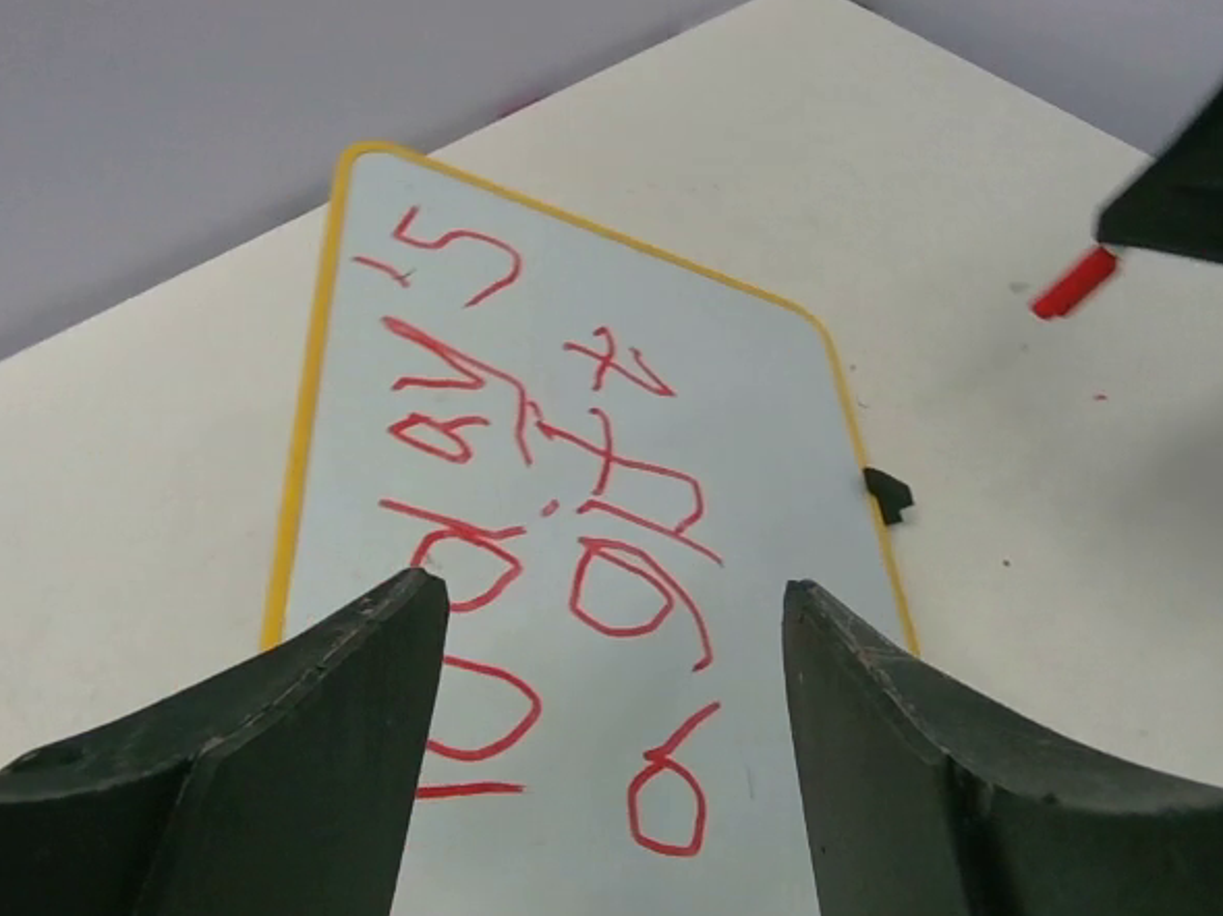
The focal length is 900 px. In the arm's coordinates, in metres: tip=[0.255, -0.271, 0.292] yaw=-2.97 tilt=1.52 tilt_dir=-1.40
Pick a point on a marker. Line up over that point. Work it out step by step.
Marker: at (1091, 272)
Where the gripper would land: (634, 857)
Error right in the image: about 0.180 m
Error up in the image: about 0.204 m
Image right, in the arm's axes = (cos(yaw), sin(yaw)) = (cos(-2.97), sin(-2.97)) = (-0.985, -0.171)
Image up, in the arm's axes = (-sin(yaw), cos(yaw)) = (0.171, -0.985)
Move = error right * image right + error up * image up = 0.180 * (-0.985, -0.171) + 0.204 * (0.171, -0.985) = (-0.142, -0.232) m
Target = tip + move = (0.255, -0.271) + (-0.142, -0.232) = (0.113, -0.503) m
Length of the move = sqrt((-0.142)^2 + (-0.232)^2) = 0.272 m
Lined up before the move (within 0.02 m)? 0.272 >= 0.02, so no
